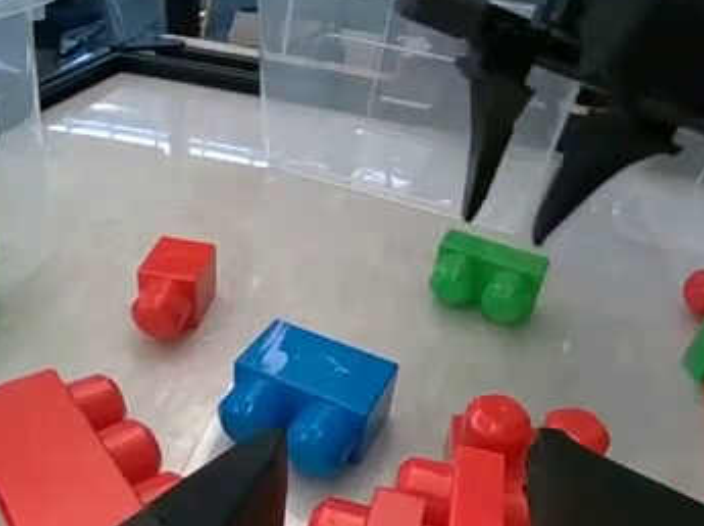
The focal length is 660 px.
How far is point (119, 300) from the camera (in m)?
0.371
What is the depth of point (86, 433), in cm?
25.2
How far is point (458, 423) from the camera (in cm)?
29.0
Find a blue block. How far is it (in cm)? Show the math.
Position in the image: (311, 386)
Edges: (235, 373), (378, 428)
Apparent size = √((378 − 235)² + (428 − 373)²) = 153 px
True size ≈ 6.7 cm
Depth = focal length × true size / apparent size = 660 × 6.7 / 153 = 28.9 cm
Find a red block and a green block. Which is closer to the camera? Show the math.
Red block: pixel (180, 270), depth ≈ 33.9 cm
Green block: pixel (488, 274), depth ≈ 38.1 cm
Compare the depths: 33.9 < 38.1
Closer: red block
